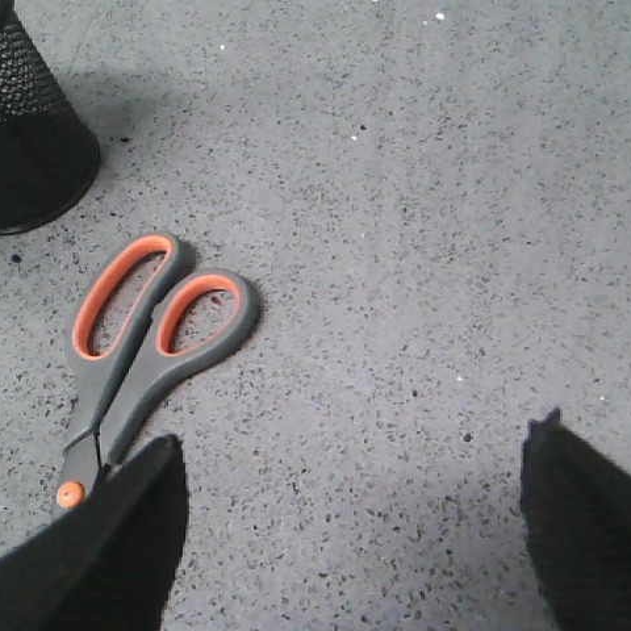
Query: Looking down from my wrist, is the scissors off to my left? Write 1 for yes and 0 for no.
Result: 1
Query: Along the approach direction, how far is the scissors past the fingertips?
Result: 141 millimeters
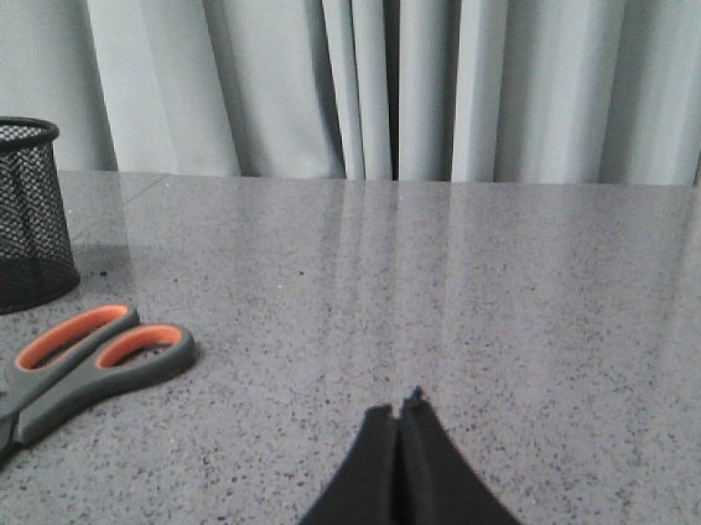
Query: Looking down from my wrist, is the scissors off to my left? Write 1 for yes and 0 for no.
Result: 1
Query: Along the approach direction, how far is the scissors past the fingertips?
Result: 159 millimeters
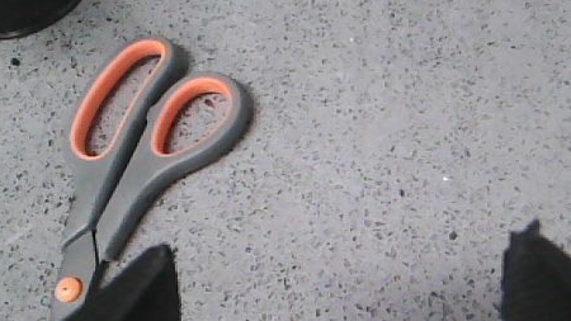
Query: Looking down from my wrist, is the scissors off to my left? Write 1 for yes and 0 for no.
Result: 1
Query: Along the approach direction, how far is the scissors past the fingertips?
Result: 142 millimeters
